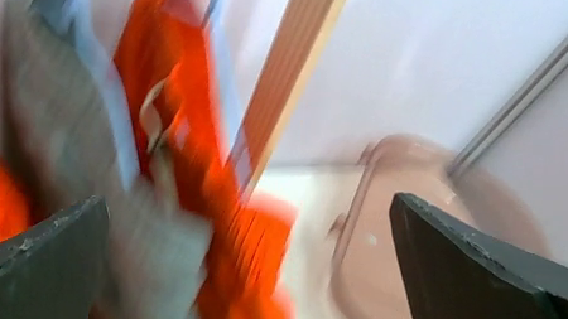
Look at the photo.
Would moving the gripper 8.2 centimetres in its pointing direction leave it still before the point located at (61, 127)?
yes

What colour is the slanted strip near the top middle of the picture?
Light brown or tan

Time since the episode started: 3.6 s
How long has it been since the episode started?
3.6 seconds

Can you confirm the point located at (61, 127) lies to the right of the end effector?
no

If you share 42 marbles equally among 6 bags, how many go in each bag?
Each bag gets 7 marbles.

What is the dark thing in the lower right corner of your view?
It looks like one of my gripper's fingers.

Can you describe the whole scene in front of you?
The view is blurry, with bright orange and grey fabric-like material on the left beside a slanted wooden-looking strip. On the right is a smooth, pale beige or pinkish object against a whitish background. Dark gripper fingers poke in from the two lower corners.

